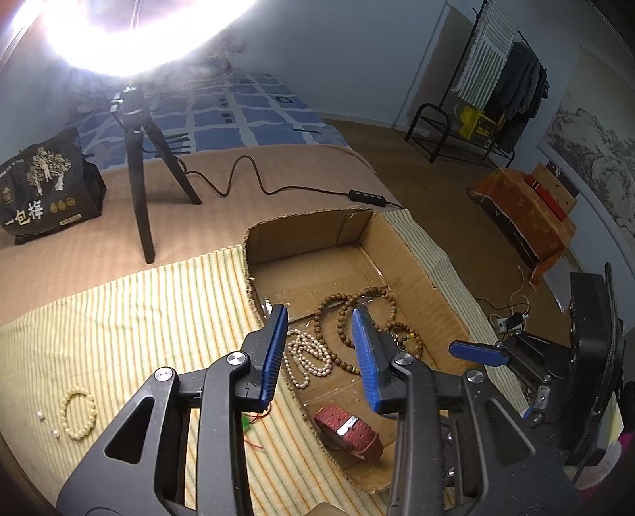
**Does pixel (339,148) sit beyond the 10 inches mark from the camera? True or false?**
true

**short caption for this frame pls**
Gripper over a box of beads

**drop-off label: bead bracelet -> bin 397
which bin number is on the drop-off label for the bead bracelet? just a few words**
bin 397

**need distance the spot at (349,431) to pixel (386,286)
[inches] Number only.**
7.5

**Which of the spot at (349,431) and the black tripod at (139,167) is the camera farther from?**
black tripod

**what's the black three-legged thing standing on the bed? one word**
Tripod

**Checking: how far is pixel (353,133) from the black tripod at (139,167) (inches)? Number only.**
61.5

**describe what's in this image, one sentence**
A robot gripper with blue-tipped fingers reaches over an open cardboard box of beaded strands and a rolled red band, set on a striped cloth in a bedroom with a lit lamp on a tripod.

